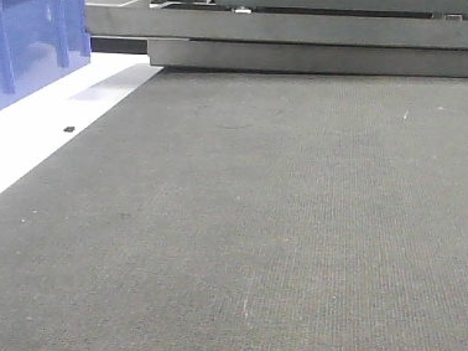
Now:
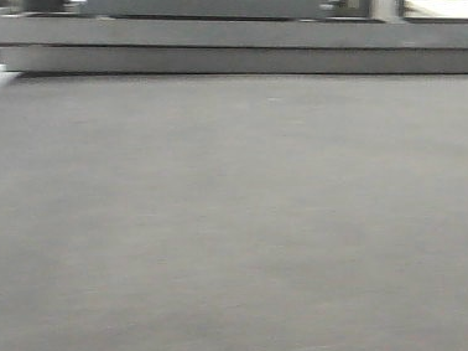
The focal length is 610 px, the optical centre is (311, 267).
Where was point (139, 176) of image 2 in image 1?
[310, 197]
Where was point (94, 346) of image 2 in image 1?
out of view
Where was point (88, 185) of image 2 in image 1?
[256, 204]
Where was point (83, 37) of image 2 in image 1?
[235, 32]
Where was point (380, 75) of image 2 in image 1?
out of view
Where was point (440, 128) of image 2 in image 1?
out of view
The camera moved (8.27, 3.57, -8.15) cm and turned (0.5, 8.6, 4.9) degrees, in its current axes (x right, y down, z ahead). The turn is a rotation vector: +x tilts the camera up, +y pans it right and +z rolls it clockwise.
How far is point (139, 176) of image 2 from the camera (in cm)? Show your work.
In image 1: (310, 197)
Lens distortion: small
With the camera's turn undone = (310, 197) rotated by (-0.5, -8.6, -4.9) degrees = (212, 206)
Parallax in x = 212 - 139 = 73 px
Pixels from centre = 212 - 311 = -99 px
Depth = (focal length * move right - pixels from centre * move ahead) / parallax = (610 * 8.27 - (-99) * (-8.15)) / 73 = (5044.7 - 806.85) / 73 = 4237.85 / 73 = 58.1 cm
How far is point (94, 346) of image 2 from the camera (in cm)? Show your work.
In image 1: out of view, so can't triangulate
Estimated depth ≈ 34.2 cm
